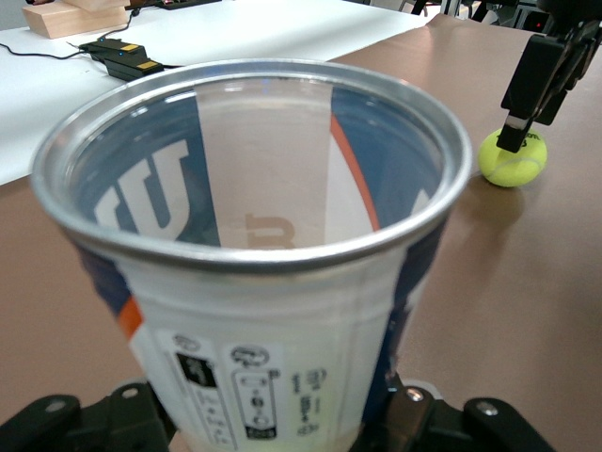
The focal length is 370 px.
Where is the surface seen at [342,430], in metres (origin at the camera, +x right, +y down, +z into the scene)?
(0.011, 0.057, 0.102)

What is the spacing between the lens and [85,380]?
0.237 meters

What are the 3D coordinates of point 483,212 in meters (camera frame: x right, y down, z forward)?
(0.190, -0.019, 0.383)

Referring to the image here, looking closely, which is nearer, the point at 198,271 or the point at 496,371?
the point at 198,271

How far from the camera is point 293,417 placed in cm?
8.9

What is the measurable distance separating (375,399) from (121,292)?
7.3cm

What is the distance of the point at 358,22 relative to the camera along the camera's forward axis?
0.978 metres

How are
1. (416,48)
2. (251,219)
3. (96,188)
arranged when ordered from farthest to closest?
(416,48) → (251,219) → (96,188)

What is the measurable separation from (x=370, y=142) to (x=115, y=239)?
0.303ft

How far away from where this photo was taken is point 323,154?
5.53 inches

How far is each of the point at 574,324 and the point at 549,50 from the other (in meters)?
0.230

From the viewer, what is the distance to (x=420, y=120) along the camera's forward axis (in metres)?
0.110

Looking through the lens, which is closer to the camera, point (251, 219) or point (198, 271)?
point (198, 271)

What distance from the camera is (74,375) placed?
0.788ft

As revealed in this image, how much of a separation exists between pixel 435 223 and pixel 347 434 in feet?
0.231

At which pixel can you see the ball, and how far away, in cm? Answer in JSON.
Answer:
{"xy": [512, 158], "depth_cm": 39.0}

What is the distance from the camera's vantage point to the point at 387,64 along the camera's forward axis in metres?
0.722

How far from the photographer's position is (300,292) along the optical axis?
6.5 centimetres
